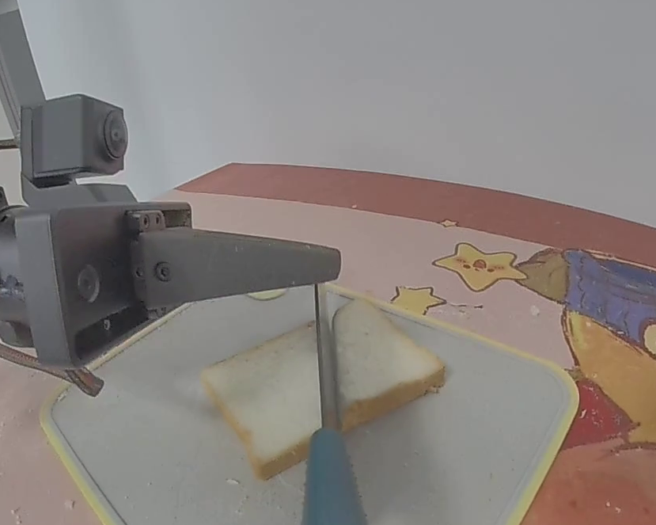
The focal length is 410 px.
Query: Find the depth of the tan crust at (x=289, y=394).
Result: 18.0 cm
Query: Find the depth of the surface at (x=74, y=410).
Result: 21.2 cm
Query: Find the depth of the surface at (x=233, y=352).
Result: 23.7 cm
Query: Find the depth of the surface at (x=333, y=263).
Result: 15.1 cm
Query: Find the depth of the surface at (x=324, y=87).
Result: 52.1 cm
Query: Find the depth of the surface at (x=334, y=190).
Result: 48.8 cm
